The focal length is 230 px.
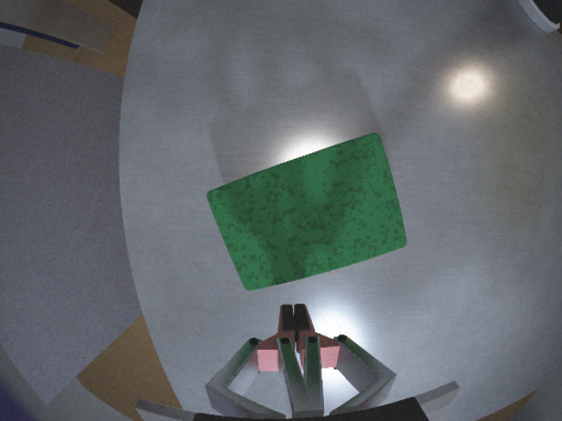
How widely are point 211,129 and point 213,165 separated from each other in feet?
0.088

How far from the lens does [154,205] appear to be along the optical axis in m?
0.179

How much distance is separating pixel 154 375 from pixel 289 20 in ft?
8.900

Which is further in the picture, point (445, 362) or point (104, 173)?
point (104, 173)

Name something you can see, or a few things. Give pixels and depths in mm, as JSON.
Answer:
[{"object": "sponge", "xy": [311, 214], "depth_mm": 128}]

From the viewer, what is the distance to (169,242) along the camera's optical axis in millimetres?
184

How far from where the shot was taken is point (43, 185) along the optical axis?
27.7 cm

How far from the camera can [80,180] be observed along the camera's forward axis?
0.380 m

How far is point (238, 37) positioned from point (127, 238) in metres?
0.209

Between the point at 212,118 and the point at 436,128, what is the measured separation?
16.8 centimetres

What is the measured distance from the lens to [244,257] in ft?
0.456

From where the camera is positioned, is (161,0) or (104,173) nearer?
(161,0)

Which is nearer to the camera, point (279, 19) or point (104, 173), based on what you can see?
point (279, 19)

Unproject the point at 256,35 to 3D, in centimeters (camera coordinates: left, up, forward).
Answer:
(1.9, 13.4, 13.8)

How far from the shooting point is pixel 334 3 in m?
0.124

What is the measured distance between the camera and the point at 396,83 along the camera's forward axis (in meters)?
0.132

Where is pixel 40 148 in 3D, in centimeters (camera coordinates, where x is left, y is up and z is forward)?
(47.6, 12.2, 25.6)

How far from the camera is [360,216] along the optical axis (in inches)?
4.87
